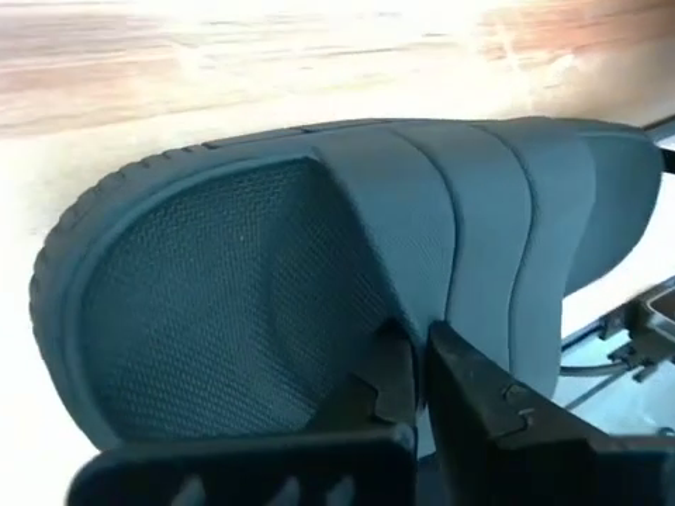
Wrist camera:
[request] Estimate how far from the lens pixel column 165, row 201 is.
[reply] 10.3cm
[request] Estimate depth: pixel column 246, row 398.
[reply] 12.0cm
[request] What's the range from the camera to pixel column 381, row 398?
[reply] 6.7cm
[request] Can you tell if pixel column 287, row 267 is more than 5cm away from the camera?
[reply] yes
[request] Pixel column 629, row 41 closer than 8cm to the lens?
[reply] no
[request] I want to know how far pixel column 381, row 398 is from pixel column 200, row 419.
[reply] 6.5cm
